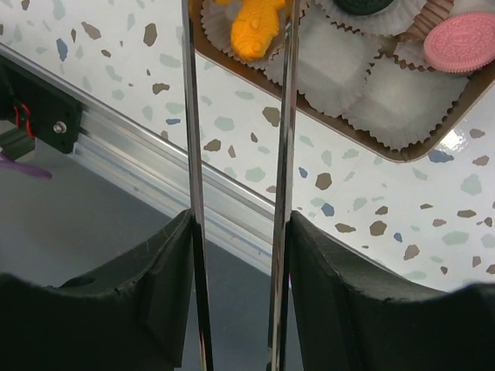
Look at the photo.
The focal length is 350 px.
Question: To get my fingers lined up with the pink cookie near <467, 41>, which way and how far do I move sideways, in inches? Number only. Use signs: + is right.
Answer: 5.3

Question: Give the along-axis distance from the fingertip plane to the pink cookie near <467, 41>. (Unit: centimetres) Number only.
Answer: 11.2

